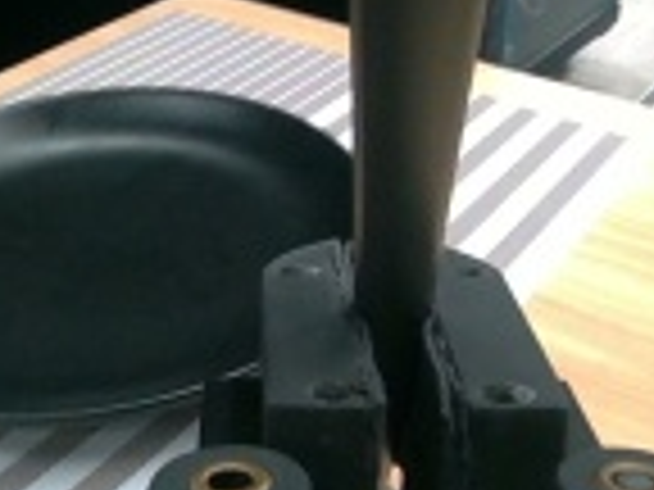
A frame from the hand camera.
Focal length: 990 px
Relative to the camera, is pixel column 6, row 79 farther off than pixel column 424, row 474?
Yes.
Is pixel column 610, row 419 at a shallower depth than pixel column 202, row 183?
Yes.
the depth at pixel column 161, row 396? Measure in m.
0.285
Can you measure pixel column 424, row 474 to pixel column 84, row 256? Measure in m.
0.310
